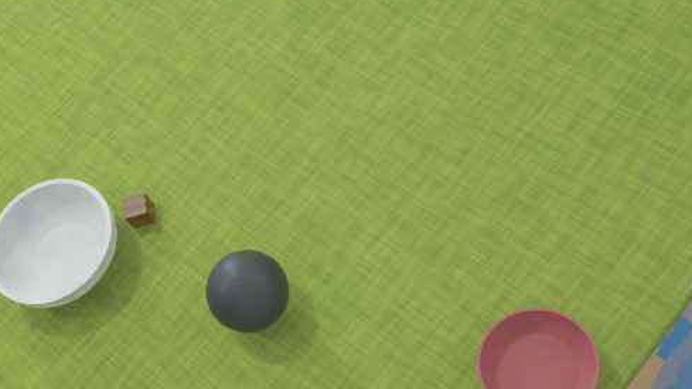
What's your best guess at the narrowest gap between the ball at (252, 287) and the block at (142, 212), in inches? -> 4.0
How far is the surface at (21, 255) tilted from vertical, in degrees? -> 53
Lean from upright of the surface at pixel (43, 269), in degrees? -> 89
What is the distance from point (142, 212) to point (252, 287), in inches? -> 6.3
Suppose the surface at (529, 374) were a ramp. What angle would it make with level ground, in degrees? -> 0
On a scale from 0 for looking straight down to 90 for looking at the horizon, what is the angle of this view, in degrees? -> 30
